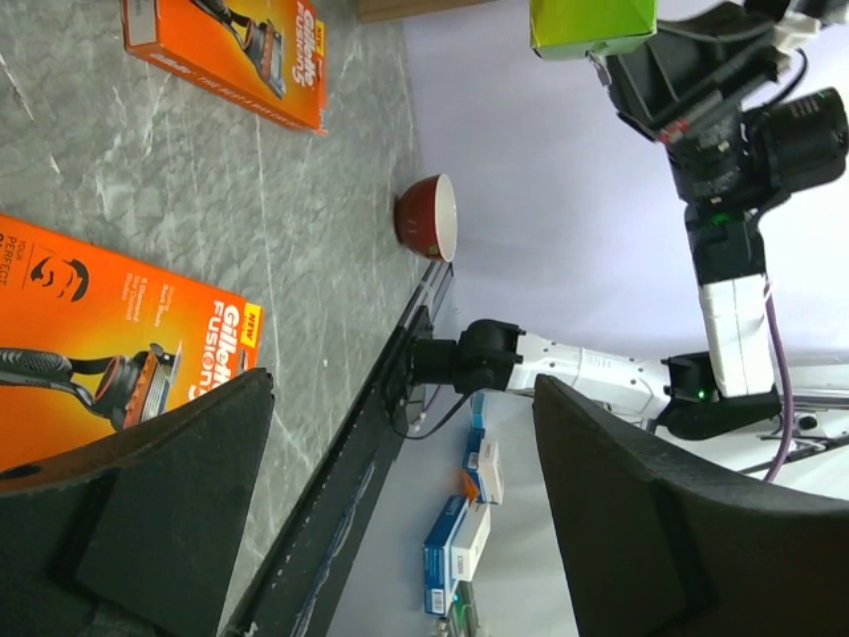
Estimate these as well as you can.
What lateral offset separates the orange pack @ (113,339) from the gripper's fingertips? A rough figure will do. Write numbers in words.
left by one hundred forty-three millimetres
The orange pack @ (113,339): how far in front of the fingers, along the direction the hand points? A rough figure will do. Write numbers in words.
sixty-eight millimetres
